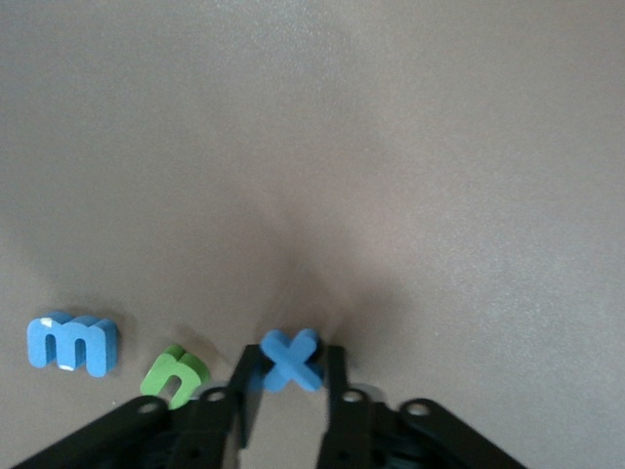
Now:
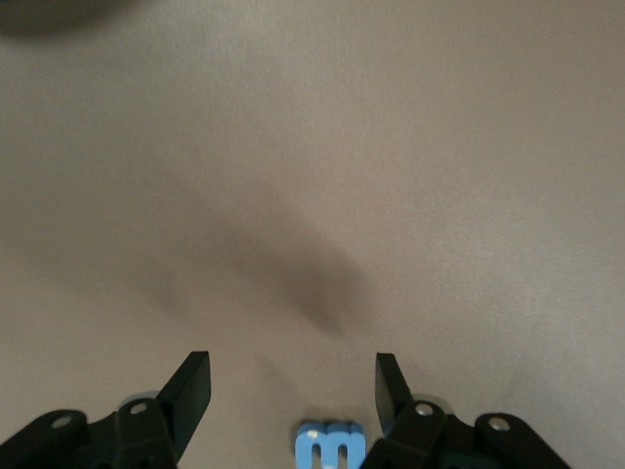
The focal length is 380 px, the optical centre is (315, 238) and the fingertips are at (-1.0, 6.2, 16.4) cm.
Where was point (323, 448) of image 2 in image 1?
[58, 340]
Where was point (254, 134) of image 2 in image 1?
out of view
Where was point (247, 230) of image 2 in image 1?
out of view
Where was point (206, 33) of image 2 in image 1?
out of view
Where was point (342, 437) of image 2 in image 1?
[79, 329]
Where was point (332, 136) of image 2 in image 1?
out of view
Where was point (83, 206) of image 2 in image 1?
out of view
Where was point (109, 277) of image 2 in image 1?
out of view
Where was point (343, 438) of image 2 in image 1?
[80, 330]
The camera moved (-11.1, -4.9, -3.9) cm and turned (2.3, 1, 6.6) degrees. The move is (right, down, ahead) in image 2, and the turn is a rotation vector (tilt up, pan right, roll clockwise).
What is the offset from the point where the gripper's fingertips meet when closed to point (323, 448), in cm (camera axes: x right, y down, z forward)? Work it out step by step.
Same point in image 1: (58, 340)
Lens distortion: small
Corrected for the turn = (58, 340) rotated by (-2.3, -1, -6.6) degrees = (59, 388)
Parallax in x = 59 - 323 = -264 px
Pixels from centre = 59 - 315 = -256 px
Depth = (focal length * move right - pixels from centre * move ahead) / parallax = (380 * (-11.1) - (-256) * (-3.9)) / (-264) = (-4218 - 998.4) / (-264) = -5216.4 / (-264) = 19.8 cm
Right of the camera = (x - centre x) * depth / focal length = (323 - 315) * 19.8 / 380 = 0.4 cm
Down from the camera = (y - centre y) * depth / focal length = (448 - 238) * 19.8 / 380 = 10.9 cm
From the fingertips = (right, down, depth) - fingertips = (0.4, 10.9, 19.8) - (-1.0, 6.2, 16.4) = (1.4, 4.7, 3.4) cm
If I closed now, would that point be between the fingertips? no
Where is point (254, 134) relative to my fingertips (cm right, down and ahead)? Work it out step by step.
Same point in image 1: out of view, so can't triangulate
Depth by eye ~ 17.9 cm
Right of the camera = (x - centre x) * depth / focal length = (254 - 315) * 17.9 / 380 = -2.9 cm
Down from the camera = (y - centre y) * depth / focal length = (134 - 238) * 17.9 / 380 = -4.9 cm
From the fingertips = (right, down, depth) - fingertips = (-2.9, -4.9, 17.9) - (-1.0, 6.2, 16.4) = (-1.9, -11.1, 1.5) cm
If I closed now, would that point be between the fingertips? no
